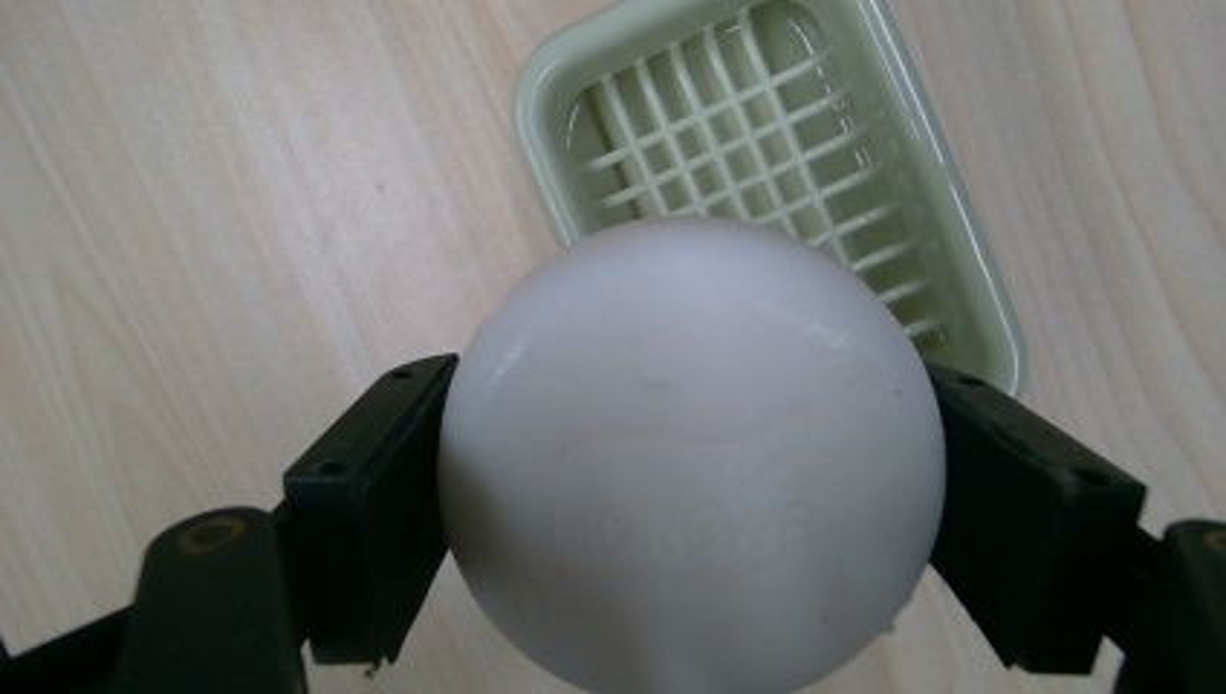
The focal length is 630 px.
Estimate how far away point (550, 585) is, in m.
0.073
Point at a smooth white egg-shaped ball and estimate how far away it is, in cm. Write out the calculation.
Location: (692, 461)
Edges: (440, 456), (941, 456)
Size in pixels = 941 − 440 = 501 px
Real size ≈ 6.0 cm
Distance from the camera = focal length × real size ÷ size in pixels = 630 × 6.0 ÷ 501 = 7.5 cm
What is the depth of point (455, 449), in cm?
7.6
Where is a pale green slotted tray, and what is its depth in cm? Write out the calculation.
Location: (712, 108)
Edges: (534, 59), (967, 204)
Size in pixels = √((967 − 534)² + (204 − 59)²) = 457 px
Real size ≈ 9.9 cm
Distance from the camera = focal length × real size ÷ size in pixels = 630 × 9.9 ÷ 457 = 13.6 cm
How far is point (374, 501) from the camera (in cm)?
6.7
